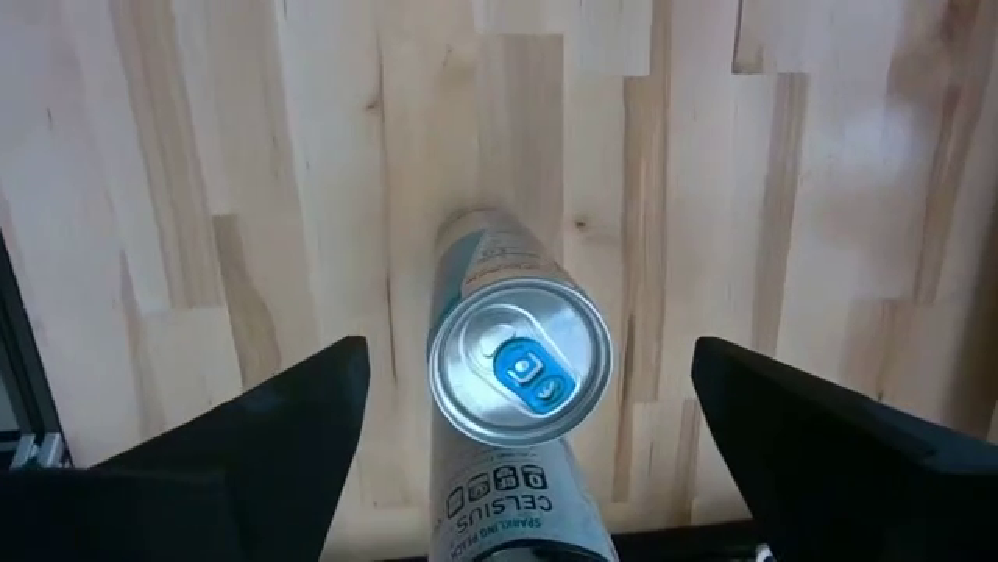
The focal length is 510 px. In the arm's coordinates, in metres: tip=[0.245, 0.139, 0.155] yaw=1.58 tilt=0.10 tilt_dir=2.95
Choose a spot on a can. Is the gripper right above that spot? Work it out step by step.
Can: pixel (518, 344)
Where the gripper would land: (533, 315)
Gap right in the picture ≈ -0.004 m
Gap up in the picture ≈ -0.008 m
Picture right, in the arm's axes = (cos(yaw), sin(yaw)) = (cos(1.58), sin(1.58)) = (-0.009, 1.000)
Picture up, in the arm's axes = (-sin(yaw), cos(yaw)) = (-1.000, -0.009)
Move = gap right × picture right + gap up × picture up = -0.004 × (-0.009, 1.000) + (-0.008) × (-1.000, -0.009) = (0.008, -0.004) m
New position = tip + move = (0.245, 0.139) + (0.008, -0.004) = (0.253, 0.135) m
Length of the move = √(0.008² + (-0.004)²) = 0.009 m
Lined up (within 0.02 m)? 0.009 < 0.02, so yes
